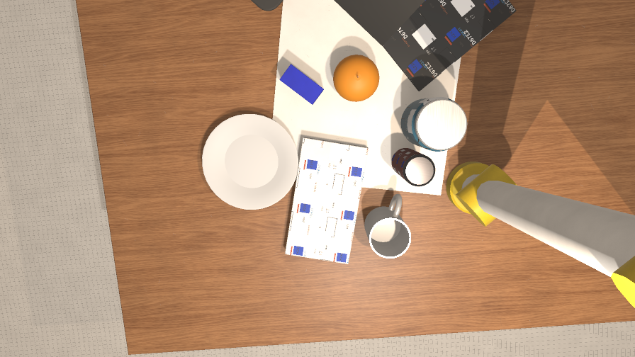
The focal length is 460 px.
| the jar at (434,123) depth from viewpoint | 28.9 inches |
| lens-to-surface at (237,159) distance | 34.5 inches |
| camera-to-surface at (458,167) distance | 34.1 inches |
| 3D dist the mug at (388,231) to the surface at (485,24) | 16.6 inches |
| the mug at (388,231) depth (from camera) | 35.3 inches |
